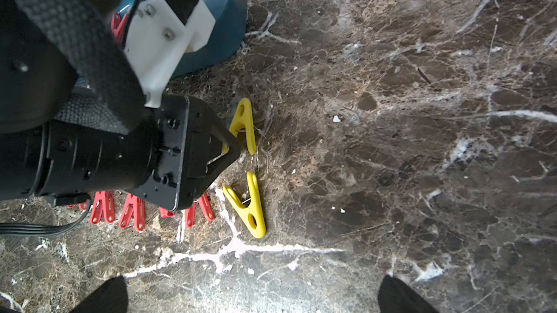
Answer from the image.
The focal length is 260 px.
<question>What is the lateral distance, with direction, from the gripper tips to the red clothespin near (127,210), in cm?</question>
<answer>From here, 15.0 centimeters to the left.</answer>
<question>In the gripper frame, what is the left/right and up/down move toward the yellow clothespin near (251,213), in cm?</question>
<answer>Go 0.1 centimeters to the left and 7.7 centimeters down.</answer>
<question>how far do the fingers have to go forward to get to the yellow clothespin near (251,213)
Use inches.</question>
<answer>It's 5.0 inches.</answer>
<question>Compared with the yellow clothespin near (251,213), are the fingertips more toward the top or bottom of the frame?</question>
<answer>The fingertips are closer to the bottom edge than the yellow clothespin near (251,213).</answer>
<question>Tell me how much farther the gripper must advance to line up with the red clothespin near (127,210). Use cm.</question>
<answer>Something like 17.6 centimeters.</answer>
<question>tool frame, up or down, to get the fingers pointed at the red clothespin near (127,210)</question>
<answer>To aim directly at the red clothespin near (127,210), the end effector must shift, in its own frame, down.</answer>
